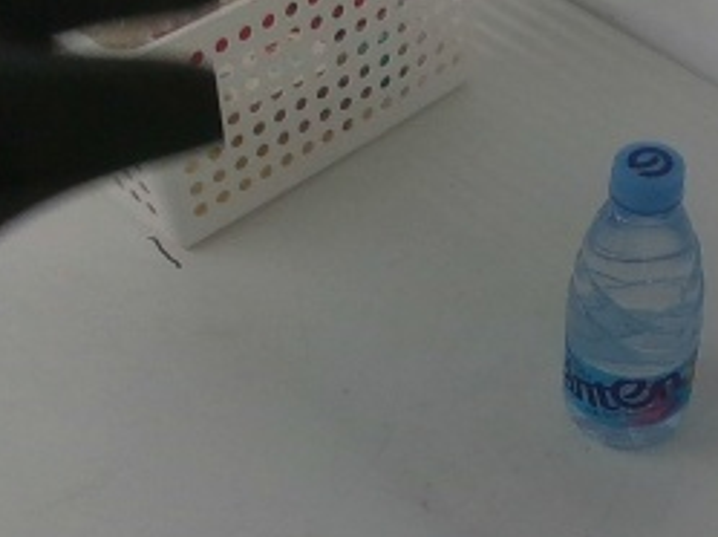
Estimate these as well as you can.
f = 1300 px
Is the bottle more than 4 cm in width? Format: JSON
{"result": true}
Tell me the distance from the camera to the bottle. Answer in centimeters. Format: JSON
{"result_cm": 58.2}
